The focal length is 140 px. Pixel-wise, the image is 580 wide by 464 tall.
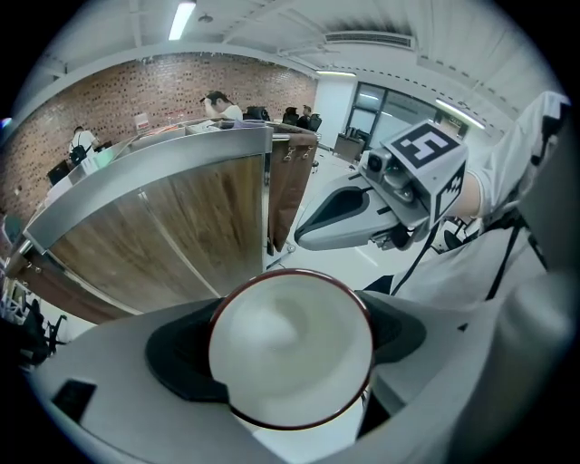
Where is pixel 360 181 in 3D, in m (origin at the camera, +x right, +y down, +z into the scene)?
(0.085, -0.060, 0.154)

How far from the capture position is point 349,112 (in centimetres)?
346.8

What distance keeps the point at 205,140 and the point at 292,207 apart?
1.903 feet

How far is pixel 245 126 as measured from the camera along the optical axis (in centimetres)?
31.0

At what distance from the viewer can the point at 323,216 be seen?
6.31 inches

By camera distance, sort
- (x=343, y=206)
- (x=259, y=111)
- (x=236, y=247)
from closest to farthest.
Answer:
(x=343, y=206) < (x=236, y=247) < (x=259, y=111)

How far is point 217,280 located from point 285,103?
4.887 meters

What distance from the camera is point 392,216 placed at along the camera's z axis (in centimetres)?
11.5

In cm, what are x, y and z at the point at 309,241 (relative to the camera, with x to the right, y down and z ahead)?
(1.9, 1.3, 14.3)

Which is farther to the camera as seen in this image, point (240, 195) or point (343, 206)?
point (240, 195)

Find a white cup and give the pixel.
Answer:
(293, 354)

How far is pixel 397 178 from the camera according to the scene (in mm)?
115

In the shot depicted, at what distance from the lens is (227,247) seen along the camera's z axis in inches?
21.57

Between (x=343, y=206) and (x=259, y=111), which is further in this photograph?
(x=259, y=111)

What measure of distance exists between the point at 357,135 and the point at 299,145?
4472 mm

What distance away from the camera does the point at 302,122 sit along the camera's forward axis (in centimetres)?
290.5

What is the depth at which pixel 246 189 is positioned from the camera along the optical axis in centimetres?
44.3

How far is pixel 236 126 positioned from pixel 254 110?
1.524 m
